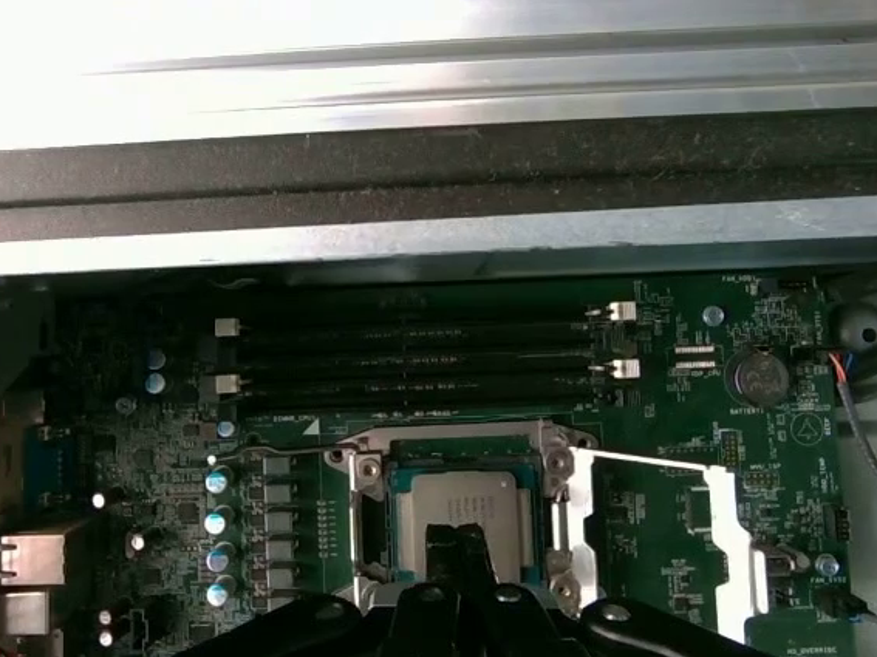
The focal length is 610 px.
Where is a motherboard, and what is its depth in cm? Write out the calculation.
Pixel: (266, 442)
Edge pixels: (25, 468), (837, 468)
Size in the image = 837 - 25 = 812 px
Physical size ≈ 30.6 cm
Depth = focal length · physical size / size in the image = 610 · 30.6 / 812 = 23.0 cm
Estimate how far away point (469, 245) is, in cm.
8.8
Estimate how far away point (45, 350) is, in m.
0.20
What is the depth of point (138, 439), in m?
0.24
